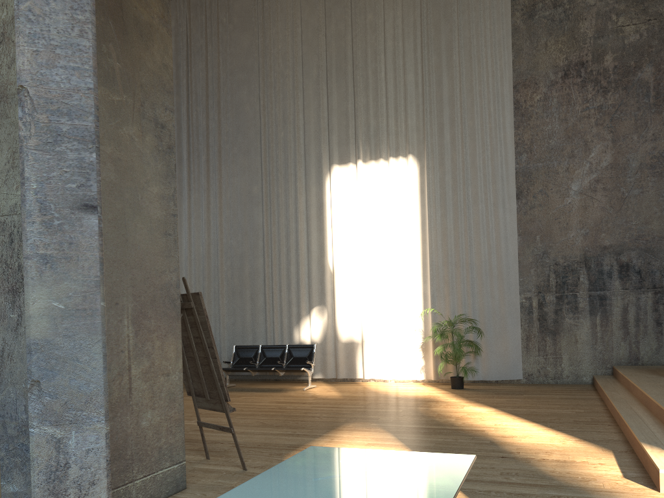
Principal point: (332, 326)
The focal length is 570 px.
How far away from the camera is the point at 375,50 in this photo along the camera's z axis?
11225 mm

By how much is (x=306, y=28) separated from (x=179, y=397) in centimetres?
999

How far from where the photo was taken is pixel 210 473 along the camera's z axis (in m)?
4.87

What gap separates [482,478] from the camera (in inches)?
176

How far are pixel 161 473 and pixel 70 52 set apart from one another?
2.78 metres

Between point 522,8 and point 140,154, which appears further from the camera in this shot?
point 522,8

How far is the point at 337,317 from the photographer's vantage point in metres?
11.6

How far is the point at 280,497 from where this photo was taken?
2.34 m

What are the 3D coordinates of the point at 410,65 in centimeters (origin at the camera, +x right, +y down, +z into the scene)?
(152, -502, 1100)

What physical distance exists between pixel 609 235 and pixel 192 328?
8082 mm

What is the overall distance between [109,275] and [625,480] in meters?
3.98

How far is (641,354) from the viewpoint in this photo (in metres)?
9.83

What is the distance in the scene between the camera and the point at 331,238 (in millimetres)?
11737

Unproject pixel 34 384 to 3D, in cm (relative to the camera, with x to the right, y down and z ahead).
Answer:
(-131, 25, 250)

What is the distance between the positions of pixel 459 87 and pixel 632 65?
9.57 feet

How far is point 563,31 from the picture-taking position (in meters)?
10.2

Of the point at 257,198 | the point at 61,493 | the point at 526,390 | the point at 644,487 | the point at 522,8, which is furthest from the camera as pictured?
the point at 257,198

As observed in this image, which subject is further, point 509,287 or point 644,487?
point 509,287

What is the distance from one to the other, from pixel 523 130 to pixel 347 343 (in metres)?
5.21

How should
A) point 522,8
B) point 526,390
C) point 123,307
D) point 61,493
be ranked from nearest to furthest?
1. point 61,493
2. point 123,307
3. point 526,390
4. point 522,8

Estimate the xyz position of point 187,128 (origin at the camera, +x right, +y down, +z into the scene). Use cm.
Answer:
(-324, -444, 1282)

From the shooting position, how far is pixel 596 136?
10.0 metres

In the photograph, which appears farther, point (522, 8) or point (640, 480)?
point (522, 8)
